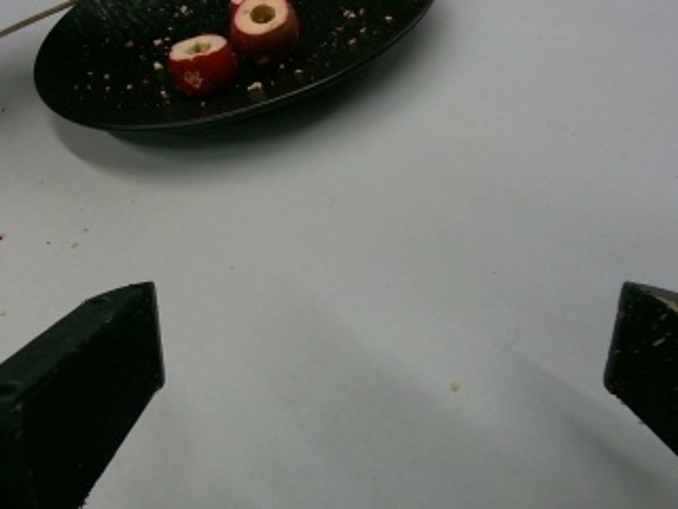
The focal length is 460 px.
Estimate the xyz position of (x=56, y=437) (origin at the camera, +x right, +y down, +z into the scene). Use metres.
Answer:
(-0.038, 0.024, 0.061)

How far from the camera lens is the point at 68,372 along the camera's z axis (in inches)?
2.51

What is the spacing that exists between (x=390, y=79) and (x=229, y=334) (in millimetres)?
136

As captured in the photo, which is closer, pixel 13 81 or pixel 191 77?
pixel 191 77

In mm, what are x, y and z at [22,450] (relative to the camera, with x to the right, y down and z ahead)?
(-38, 24, 56)

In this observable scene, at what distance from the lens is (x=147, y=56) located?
0.24 metres

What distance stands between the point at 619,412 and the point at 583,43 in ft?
0.53

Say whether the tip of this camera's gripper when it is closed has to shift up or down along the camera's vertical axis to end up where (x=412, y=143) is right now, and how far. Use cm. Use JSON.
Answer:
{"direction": "up", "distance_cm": 5.0}

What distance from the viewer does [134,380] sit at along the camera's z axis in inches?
3.13

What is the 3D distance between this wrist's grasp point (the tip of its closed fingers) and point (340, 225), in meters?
0.05

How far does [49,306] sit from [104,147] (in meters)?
0.09

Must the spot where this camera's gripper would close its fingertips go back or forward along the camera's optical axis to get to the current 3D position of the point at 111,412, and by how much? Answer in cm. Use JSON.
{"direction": "back", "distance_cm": 3.9}

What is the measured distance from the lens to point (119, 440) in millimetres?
75

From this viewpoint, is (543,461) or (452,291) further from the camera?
(452,291)

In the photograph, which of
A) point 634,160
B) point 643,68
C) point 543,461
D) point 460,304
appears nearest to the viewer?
point 543,461

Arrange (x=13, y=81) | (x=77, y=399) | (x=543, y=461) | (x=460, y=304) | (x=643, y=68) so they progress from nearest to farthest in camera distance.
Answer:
(x=77, y=399)
(x=543, y=461)
(x=460, y=304)
(x=643, y=68)
(x=13, y=81)

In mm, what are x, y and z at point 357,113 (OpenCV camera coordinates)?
(8, -61, 198)

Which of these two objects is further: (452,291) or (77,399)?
(452,291)

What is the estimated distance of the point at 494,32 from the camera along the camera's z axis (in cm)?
21.6

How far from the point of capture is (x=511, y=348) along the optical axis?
12.4cm

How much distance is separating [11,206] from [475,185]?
0.642 ft

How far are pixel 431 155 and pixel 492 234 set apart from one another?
0.04m

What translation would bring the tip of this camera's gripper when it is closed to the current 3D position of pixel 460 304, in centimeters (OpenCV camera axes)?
(2.6, 0.8, 2.2)

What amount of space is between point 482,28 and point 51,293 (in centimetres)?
21.9

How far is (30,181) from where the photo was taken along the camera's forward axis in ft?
0.69

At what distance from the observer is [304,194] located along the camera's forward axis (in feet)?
0.57

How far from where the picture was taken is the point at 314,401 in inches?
4.90
